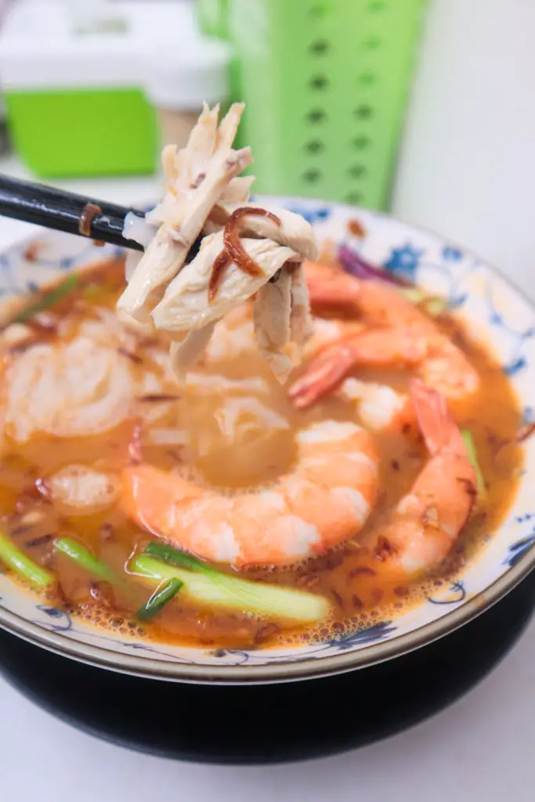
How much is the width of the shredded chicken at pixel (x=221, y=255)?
0.051 metres

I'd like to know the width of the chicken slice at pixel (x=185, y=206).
0.013 metres

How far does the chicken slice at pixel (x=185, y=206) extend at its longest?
0.065 metres

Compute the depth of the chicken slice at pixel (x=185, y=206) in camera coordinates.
0.272 metres

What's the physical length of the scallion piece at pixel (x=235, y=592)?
0.057 metres

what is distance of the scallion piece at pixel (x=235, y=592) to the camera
0.280 metres

